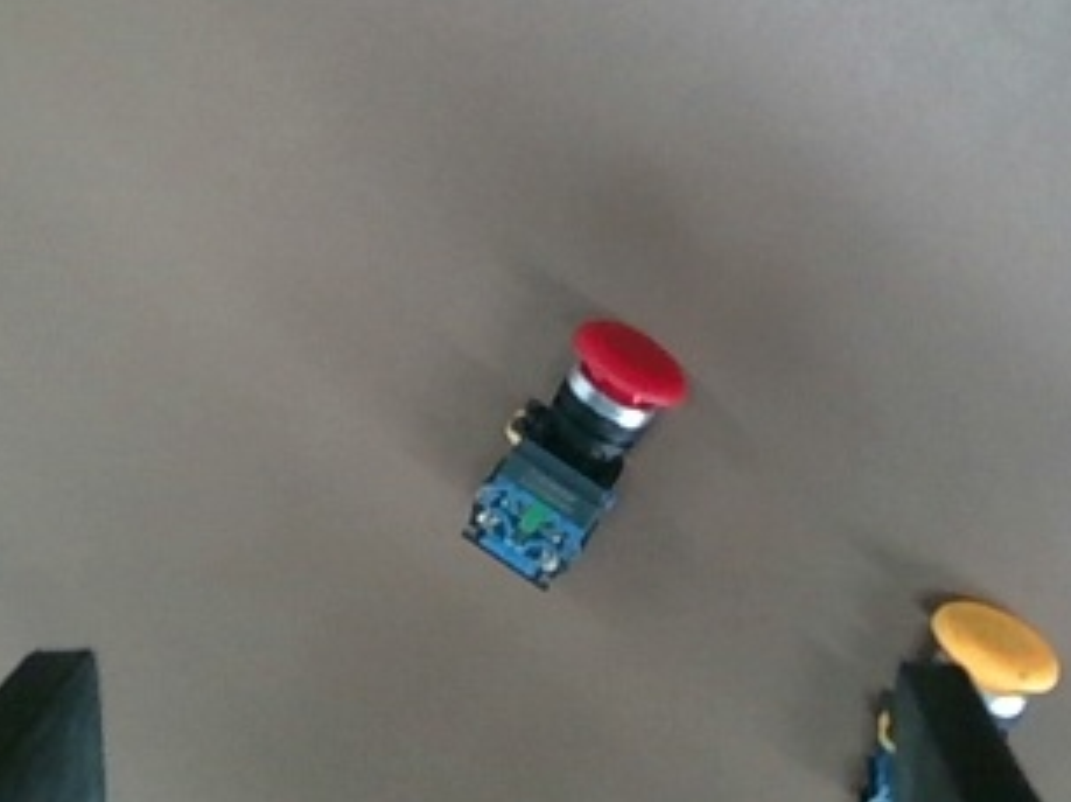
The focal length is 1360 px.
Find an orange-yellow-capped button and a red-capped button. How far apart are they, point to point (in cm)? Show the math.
Orange-yellow-capped button: at (1006, 660), depth ≈ 39.6 cm
Red-capped button: at (617, 355), depth ≈ 41.1 cm
Difference in the image plane ≈ 14.4 cm
Depth difference = 41.1 - 39.6 = 1.5 cm
Total distance = sqrt(difference in the image plane^2 + depth difference^2) = sqrt(14.4^2 + 1.5^2) = 14.5 cm
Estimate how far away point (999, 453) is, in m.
0.415
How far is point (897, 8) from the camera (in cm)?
40.3
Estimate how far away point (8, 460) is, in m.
0.473
